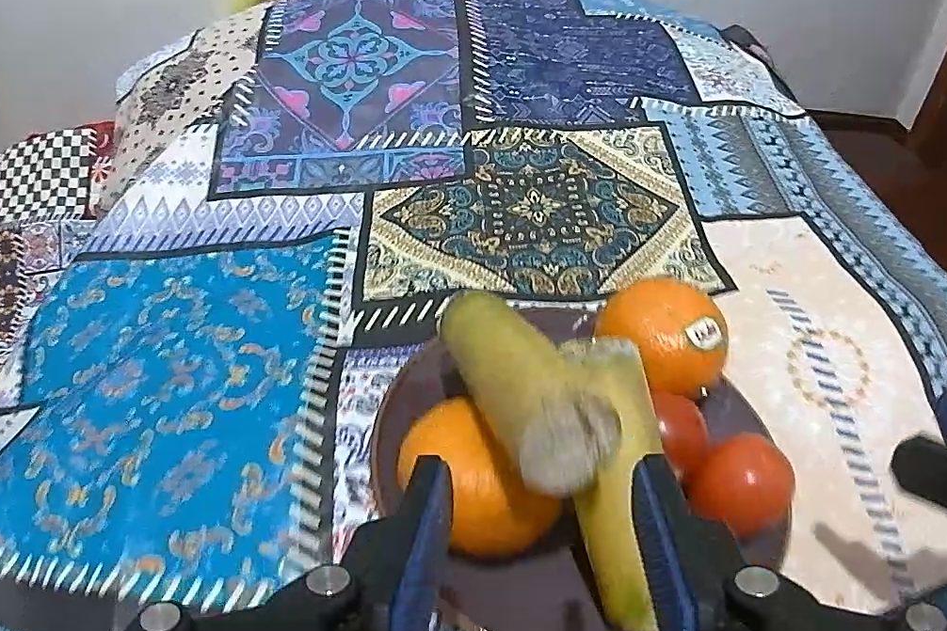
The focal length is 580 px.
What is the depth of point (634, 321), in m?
0.27
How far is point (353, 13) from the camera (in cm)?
46.0
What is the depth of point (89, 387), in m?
0.25
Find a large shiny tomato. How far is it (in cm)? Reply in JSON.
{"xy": [745, 483], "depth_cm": 22.6}
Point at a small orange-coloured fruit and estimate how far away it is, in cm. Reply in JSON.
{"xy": [499, 517], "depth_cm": 19.5}
